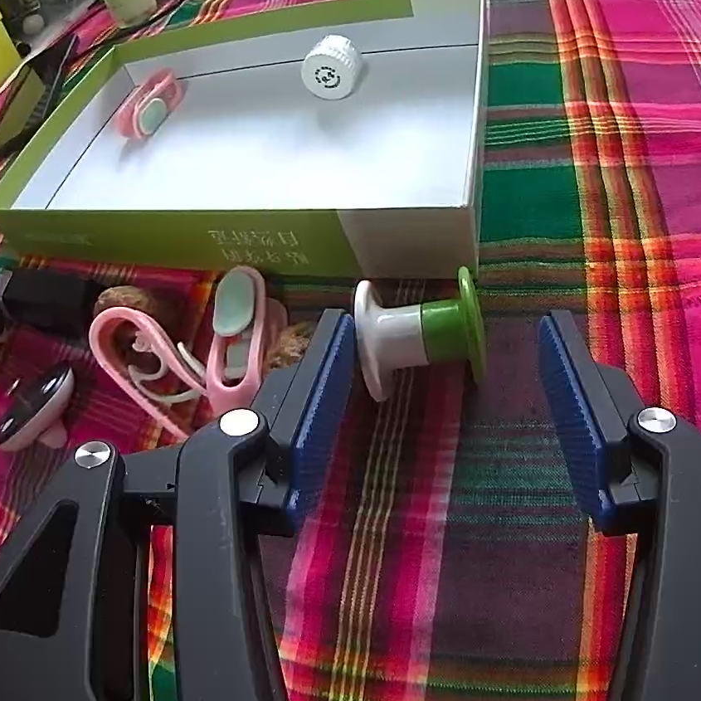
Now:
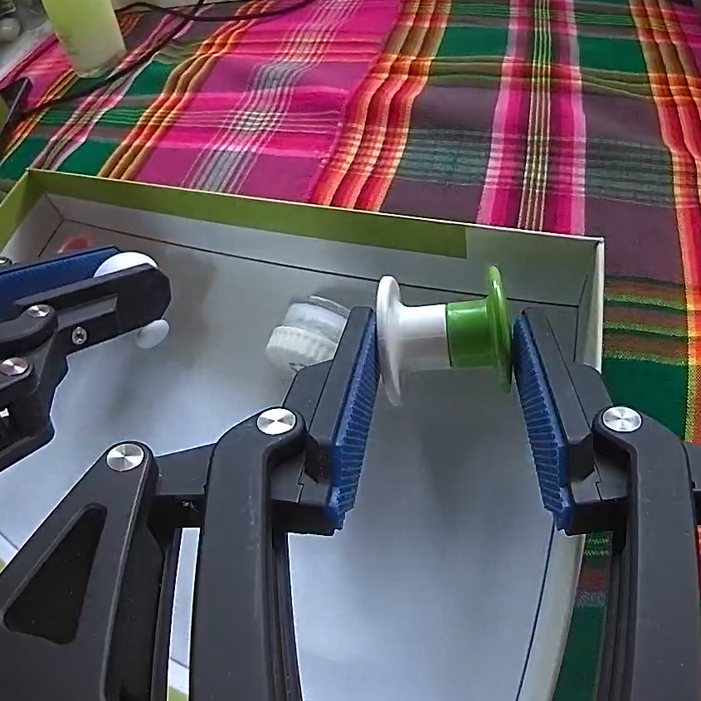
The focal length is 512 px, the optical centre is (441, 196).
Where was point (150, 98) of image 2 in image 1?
[188, 21]
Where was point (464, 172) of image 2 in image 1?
hidden
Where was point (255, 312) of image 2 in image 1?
[288, 82]
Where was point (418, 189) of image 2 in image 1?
hidden
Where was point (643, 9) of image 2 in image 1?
out of view
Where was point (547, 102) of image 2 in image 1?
out of view
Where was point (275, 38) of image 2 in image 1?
out of view
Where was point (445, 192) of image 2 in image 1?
hidden
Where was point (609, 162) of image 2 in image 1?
out of view
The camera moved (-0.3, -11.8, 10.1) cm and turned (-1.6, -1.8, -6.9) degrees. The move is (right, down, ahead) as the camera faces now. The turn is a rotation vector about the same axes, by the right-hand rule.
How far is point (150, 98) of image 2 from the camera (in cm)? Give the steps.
In image 1: (188, 21)
Lens distortion: too large to triangulate
Depth ~ 26.6 cm
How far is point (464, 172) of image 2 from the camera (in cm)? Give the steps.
In image 1: hidden, so can't triangulate
Depth ~ 20.4 cm
